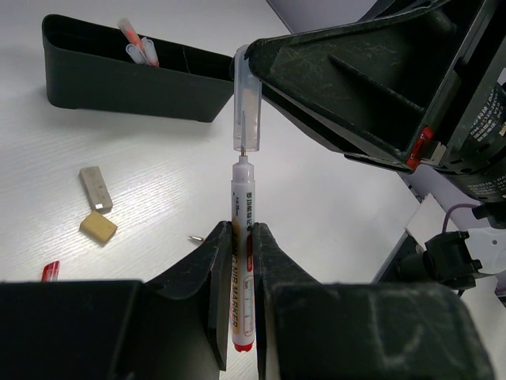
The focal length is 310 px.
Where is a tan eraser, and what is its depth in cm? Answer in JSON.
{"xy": [97, 226], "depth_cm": 33.5}
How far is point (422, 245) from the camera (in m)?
0.664
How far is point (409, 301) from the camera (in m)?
0.033
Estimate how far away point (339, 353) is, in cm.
2.9
